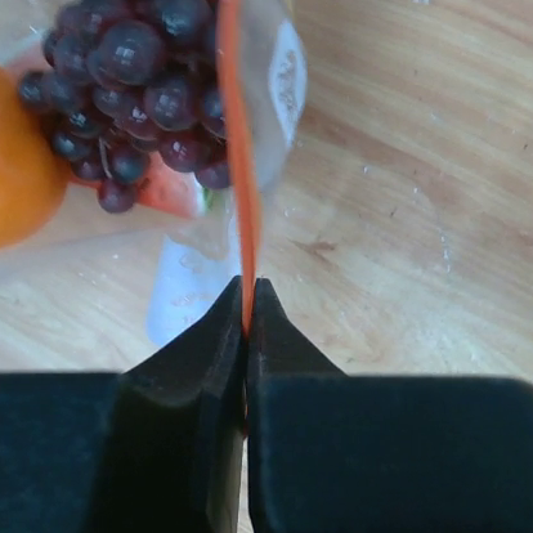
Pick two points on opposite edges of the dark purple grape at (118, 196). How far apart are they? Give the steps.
Real size ≈ 1.7 cm
Edge pixels: (98, 196), (135, 196)
Size in pixels = 135 − 98 = 37 px
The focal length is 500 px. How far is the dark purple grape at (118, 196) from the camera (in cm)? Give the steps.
Depth = focal length × real size ÷ size in pixels = 500 × 1.7 ÷ 37 = 23.0 cm
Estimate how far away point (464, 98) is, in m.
0.27
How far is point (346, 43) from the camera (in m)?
0.28
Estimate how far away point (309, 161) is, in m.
0.28
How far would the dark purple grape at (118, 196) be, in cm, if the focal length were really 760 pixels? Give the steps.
Depth = focal length × real size ÷ size in pixels = 760 × 1.7 ÷ 37 = 34.9 cm
